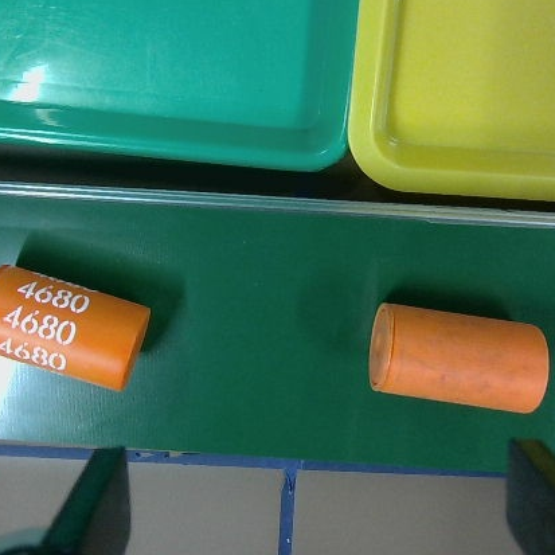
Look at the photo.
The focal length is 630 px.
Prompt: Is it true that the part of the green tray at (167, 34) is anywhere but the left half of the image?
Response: no

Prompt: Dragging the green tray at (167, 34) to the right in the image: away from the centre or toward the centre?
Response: toward the centre

